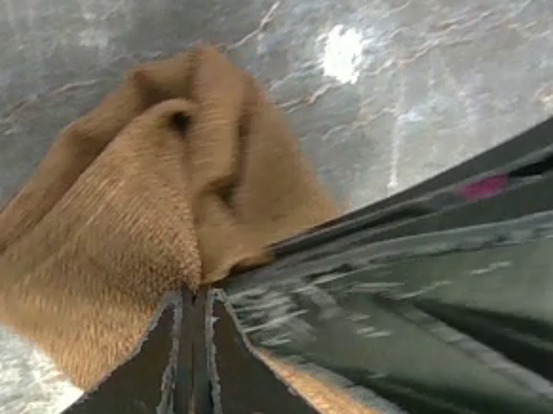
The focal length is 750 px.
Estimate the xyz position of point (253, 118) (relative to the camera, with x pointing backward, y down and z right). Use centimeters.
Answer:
(-16.3, -1.9, -0.5)

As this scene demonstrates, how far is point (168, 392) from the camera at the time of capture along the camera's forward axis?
9.2 centimetres

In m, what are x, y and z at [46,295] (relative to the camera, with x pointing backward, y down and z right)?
(-0.140, 0.017, -0.044)

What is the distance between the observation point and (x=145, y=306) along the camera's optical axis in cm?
14.2

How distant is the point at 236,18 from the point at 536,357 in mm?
110

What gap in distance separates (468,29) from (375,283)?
121 millimetres

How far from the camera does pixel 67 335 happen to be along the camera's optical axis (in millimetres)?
144

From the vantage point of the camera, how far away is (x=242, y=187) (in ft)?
0.506

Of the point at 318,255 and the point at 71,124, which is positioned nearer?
the point at 318,255

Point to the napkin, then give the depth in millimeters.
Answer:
[135, 204], 137 millimeters

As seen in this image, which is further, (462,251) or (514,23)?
(514,23)

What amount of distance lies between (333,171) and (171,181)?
0.088 meters

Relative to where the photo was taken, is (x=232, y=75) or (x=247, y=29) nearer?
(x=232, y=75)

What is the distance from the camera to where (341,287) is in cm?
14.0

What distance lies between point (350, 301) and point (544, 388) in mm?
37

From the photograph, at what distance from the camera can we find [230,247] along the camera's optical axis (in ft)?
0.477

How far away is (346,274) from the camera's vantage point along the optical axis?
13.9 cm

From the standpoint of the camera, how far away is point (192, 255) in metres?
0.140
